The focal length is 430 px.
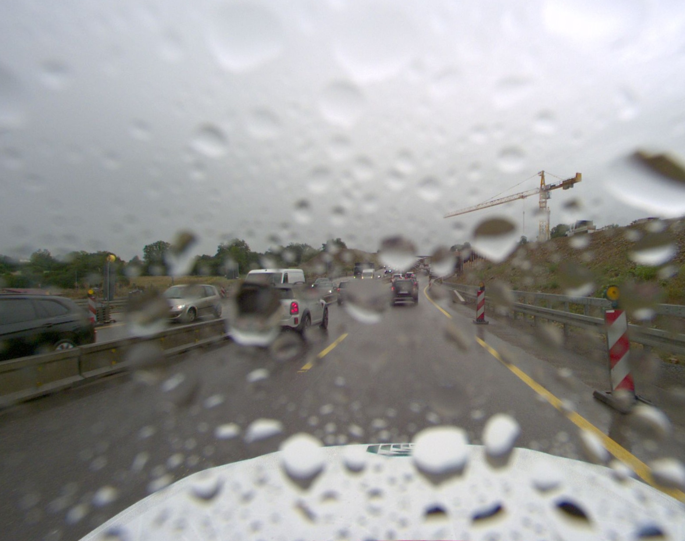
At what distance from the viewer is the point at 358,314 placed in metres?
27.9

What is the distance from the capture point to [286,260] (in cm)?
1111

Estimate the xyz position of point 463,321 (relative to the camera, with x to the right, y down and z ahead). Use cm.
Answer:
(448, 184, 1504)

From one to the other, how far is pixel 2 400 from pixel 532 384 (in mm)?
6990

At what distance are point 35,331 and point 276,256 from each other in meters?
5.49

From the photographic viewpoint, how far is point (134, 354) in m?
9.31

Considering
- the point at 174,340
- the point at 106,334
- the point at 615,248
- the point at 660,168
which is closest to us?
the point at 660,168

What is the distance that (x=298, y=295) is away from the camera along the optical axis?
11.1 m

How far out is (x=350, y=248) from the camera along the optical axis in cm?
2801

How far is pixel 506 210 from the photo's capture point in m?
14.5

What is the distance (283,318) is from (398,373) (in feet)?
15.3

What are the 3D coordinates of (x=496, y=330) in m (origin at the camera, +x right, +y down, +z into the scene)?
(4.72, 1.82, 12.41)

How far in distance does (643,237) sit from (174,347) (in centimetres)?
2431

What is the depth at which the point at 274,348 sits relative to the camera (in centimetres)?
1097

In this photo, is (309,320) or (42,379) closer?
(42,379)

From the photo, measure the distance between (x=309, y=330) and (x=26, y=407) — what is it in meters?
5.88

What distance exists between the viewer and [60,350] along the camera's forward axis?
22.8ft

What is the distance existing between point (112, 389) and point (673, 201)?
898cm

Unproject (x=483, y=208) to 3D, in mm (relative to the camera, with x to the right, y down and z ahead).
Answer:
(5137, -2183, 14865)

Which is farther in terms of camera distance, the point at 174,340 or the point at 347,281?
the point at 347,281

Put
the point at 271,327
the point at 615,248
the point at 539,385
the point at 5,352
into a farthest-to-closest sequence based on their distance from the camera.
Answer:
the point at 615,248 > the point at 271,327 > the point at 5,352 > the point at 539,385

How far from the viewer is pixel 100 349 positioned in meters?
7.93
